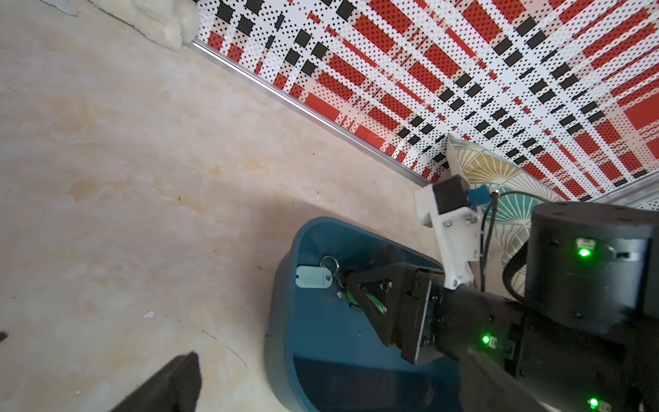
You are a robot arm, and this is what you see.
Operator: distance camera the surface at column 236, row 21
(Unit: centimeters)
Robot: 42cm
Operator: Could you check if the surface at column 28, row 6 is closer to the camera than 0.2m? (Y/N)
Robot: N
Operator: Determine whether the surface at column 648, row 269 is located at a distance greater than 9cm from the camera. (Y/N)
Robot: Y
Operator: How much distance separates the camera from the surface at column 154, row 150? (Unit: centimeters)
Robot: 28cm
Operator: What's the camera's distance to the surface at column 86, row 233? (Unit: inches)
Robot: 9in
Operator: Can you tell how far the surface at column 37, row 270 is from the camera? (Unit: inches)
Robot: 8in
